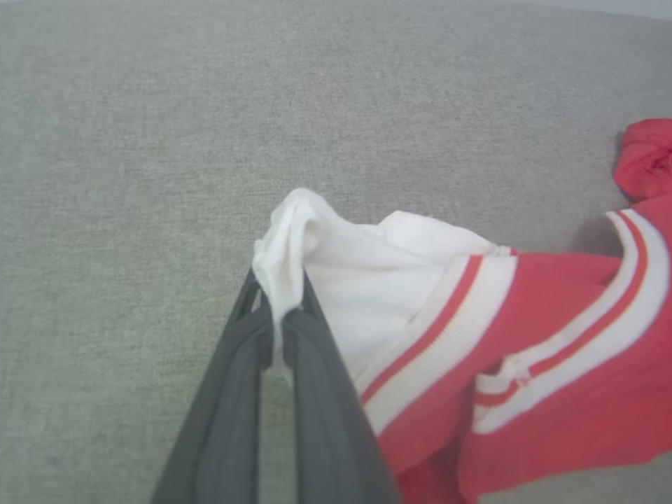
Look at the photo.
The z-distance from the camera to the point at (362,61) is 9.2 inches.
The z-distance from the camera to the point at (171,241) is 6.0 inches.
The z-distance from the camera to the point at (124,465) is 4.6 inches.
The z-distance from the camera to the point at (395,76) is 9.0 inches.
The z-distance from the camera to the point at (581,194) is 8.1 inches.
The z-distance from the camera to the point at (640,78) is 10.9 inches.
